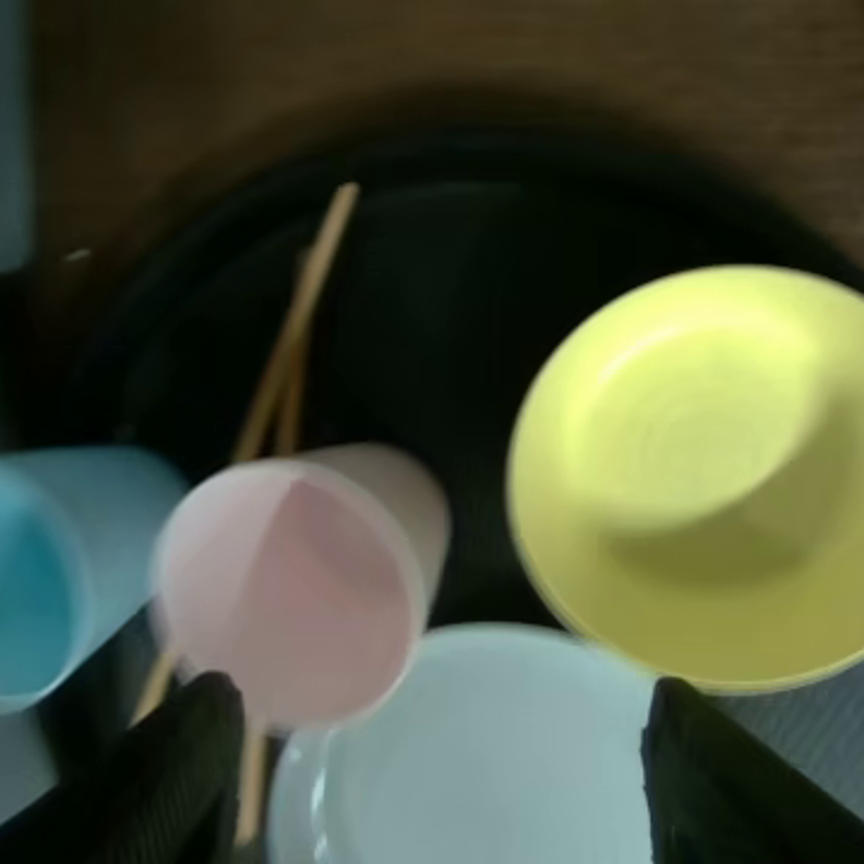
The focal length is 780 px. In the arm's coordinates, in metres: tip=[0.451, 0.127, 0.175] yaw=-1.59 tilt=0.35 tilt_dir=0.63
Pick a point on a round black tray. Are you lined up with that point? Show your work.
Round black tray: at (517, 226)
Spot straight below the gripper: (541, 473)
Offset right in the image ≈ -0.013 m
Offset up in the image ≈ 0.076 m
Image right, in the arm's axes = (cos(yaw), sin(yaw)) = (cos(-1.59), sin(-1.59)) = (-0.019, -1.000)
Image up, in the arm's axes = (-sin(yaw), cos(yaw)) = (1.000, -0.019)
Move = offset right × image right + offset up × image up = -0.013 × (-0.019, -1.000) + 0.076 × (1.000, -0.019) = (0.076, 0.012) m
Goal = tip + move = (0.451, 0.127) + (0.076, 0.012) = (0.527, 0.139) m
Length of the move = √(0.076² + 0.012²) = 0.077 m
Lined up (within 0.02 m)? 0.077 ≥ 0.02, so no
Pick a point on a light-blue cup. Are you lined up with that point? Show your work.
Light-blue cup: at (15, 536)
Spot straight below the gripper: (541, 473)
Offset right in the image ≈ -0.173 m
Offset up in the image ≈ -0.027 m
Image right, in the arm's axes = (cos(yaw), sin(yaw)) = (cos(-1.59), sin(-1.59)) = (-0.019, -1.000)
Image up, in the arm's axes = (-sin(yaw), cos(yaw)) = (1.000, -0.019)
Move = offset right × image right + offset up × image up = -0.173 × (-0.019, -1.000) + (-0.027) × (1.000, -0.019) = (-0.024, 0.174) m
Goal = tip + move = (0.451, 0.127) + (-0.024, 0.174) = (0.427, 0.301) m
Length of the move = √((-0.024)² + 0.174²) = 0.176 m
Lined up (within 0.02 m)? 0.176 ≥ 0.02, so no
